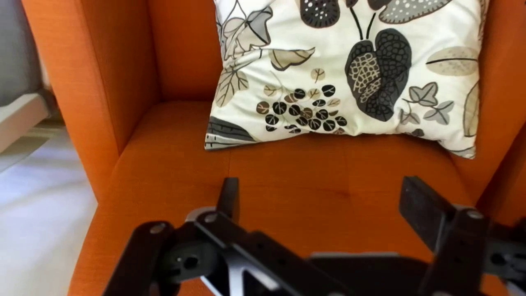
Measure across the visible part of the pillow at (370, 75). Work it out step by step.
Physical size ~ 38.1 cm
Edges: (222, 70), (478, 79)
Size in pixels = sqrt((478 - 222)**2 + (79 - 70)**2) = 256 px
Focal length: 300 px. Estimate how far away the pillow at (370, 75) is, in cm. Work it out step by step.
Depth = focal length * physical size / size in pixels = 300 * 38.1 / 256 = 44.6 cm
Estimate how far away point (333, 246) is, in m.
0.389
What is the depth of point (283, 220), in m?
0.416
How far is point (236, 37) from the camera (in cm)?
47.5
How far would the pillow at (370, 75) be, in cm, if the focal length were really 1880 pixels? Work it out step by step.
Depth = focal length * physical size / size in pixels = 1880 * 38.1 / 256 = 279.8 cm
